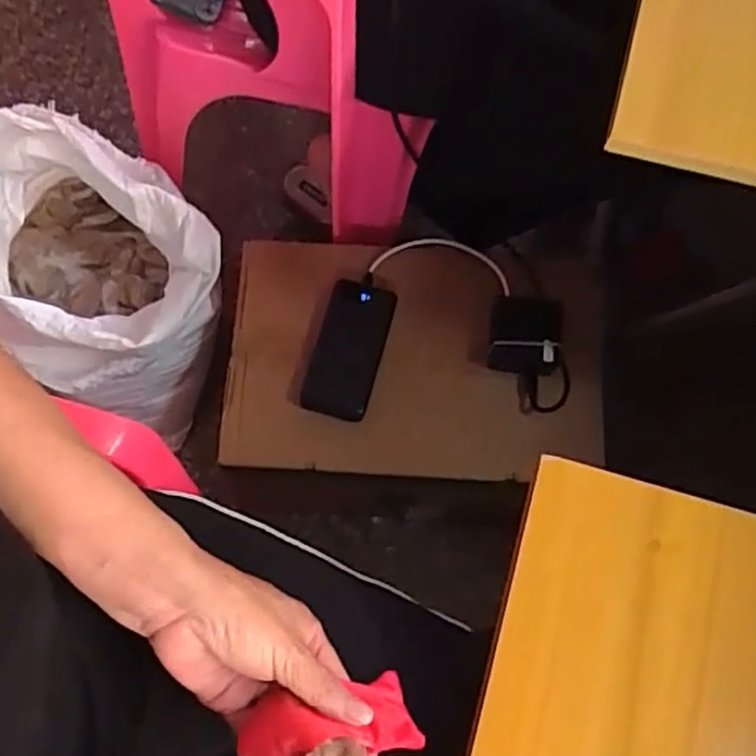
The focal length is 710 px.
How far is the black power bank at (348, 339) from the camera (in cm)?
78.7
